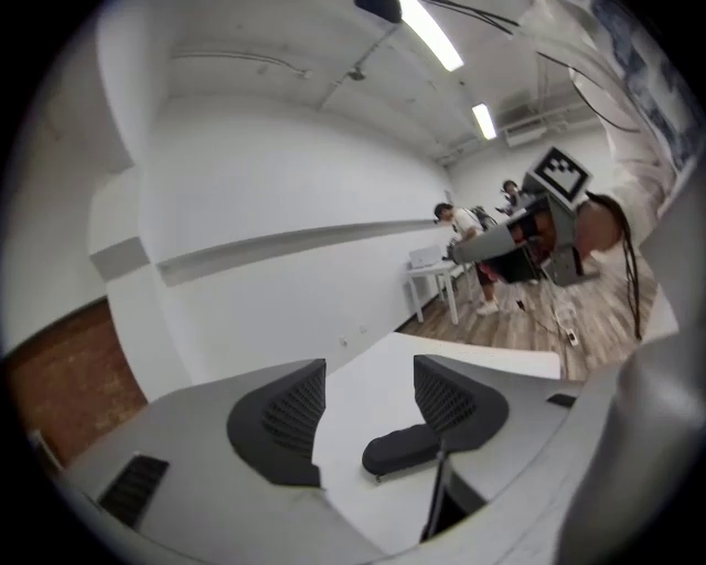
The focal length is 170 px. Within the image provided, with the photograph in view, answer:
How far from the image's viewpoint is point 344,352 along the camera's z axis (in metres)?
1.55

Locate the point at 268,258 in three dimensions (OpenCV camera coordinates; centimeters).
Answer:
(-64.8, -15.6, 111.5)

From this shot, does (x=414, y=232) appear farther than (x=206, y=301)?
Yes

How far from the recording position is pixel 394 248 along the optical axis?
86.06 inches

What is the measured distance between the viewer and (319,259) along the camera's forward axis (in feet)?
4.67

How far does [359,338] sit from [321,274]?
78.8 centimetres

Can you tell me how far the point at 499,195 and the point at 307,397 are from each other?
17.523 feet

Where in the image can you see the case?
[403, 447]

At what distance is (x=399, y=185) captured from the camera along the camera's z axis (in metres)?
2.23

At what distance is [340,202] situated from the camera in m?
1.48

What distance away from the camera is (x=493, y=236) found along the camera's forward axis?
0.15 meters

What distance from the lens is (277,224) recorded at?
1.08m

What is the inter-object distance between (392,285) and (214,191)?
6.546ft

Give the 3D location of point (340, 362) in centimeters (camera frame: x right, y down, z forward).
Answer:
(-17.0, 79.7, 150.3)

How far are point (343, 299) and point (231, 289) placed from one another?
95.8 cm

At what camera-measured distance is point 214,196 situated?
0.77 m

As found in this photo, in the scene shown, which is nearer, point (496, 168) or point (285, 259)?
point (285, 259)

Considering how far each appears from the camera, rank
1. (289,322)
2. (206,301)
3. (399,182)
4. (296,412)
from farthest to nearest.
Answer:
(399,182) > (289,322) > (206,301) > (296,412)
